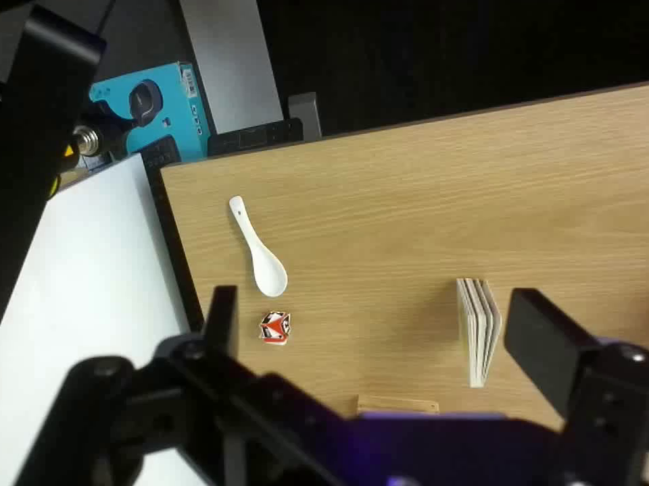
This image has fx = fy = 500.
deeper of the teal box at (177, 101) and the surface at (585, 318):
The teal box at (177, 101)
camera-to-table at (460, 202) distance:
24 inches
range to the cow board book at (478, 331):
21 inches
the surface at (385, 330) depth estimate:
27 inches
